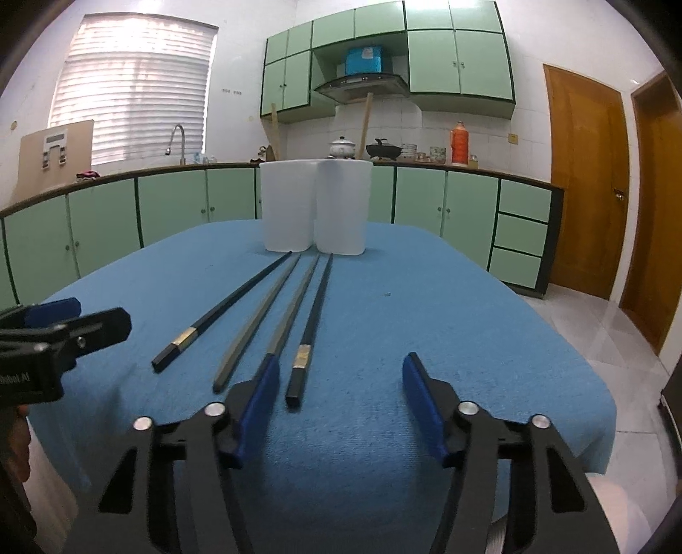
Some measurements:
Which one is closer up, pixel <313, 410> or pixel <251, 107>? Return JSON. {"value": "pixel <313, 410>"}
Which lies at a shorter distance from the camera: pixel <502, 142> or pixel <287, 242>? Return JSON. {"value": "pixel <287, 242>"}
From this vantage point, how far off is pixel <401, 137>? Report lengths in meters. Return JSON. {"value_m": 2.05}
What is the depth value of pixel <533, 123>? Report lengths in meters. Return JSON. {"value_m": 1.40}
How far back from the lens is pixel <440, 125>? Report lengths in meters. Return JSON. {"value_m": 1.84}
